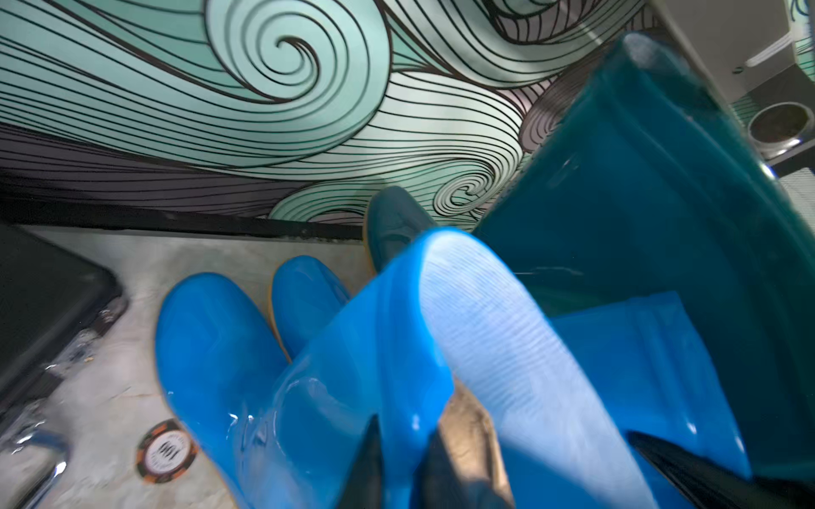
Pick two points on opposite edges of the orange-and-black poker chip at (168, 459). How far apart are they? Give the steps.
True size ≈ 4.1 cm
Edges: (145, 434), (182, 474)
Apparent size = sqrt((182 - 145)^2 + (474 - 434)^2) = 54 px
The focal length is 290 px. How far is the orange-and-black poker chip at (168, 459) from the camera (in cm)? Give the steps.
Distance from the camera = focal length * true size / apparent size = 290 * 4.1 / 54 = 22.0 cm
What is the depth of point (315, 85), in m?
0.242
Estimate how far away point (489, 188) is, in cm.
45.2
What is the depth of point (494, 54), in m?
0.257
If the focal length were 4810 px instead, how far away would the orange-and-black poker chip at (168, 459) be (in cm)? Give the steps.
Distance from the camera = focal length * true size / apparent size = 4810 * 4.1 / 54 = 365.2 cm
